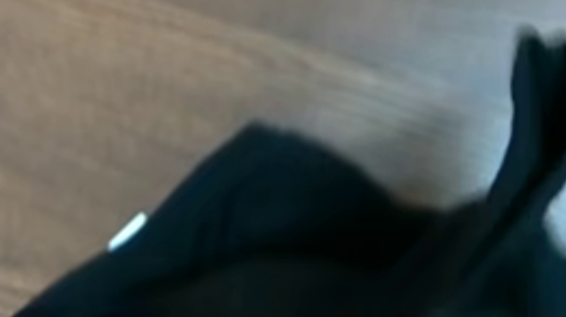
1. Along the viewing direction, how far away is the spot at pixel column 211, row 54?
Its depth is about 0.382 m.
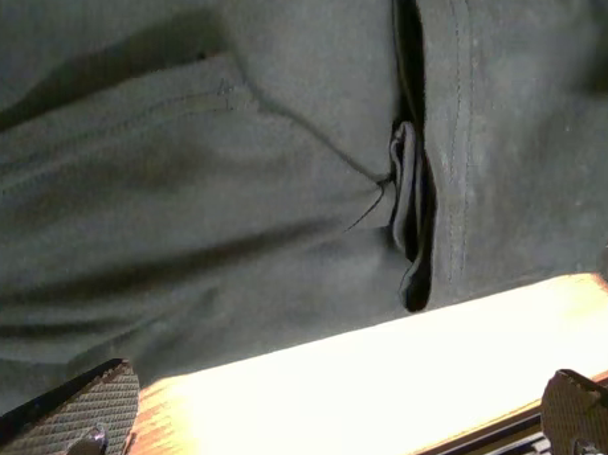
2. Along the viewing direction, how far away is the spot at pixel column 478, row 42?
Its depth is about 0.161 m.
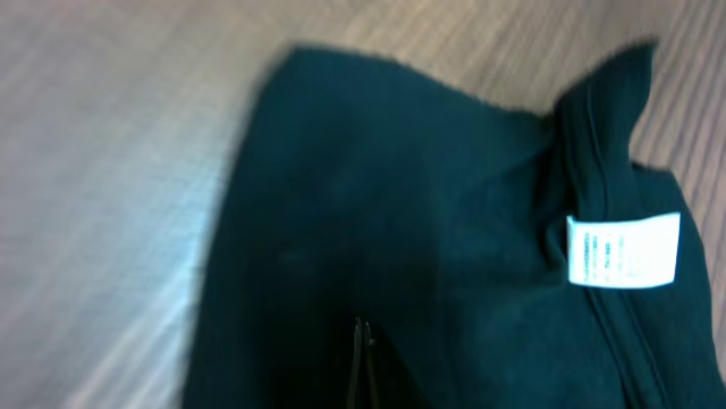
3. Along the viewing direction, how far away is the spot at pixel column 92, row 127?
Its depth is about 0.166 m.
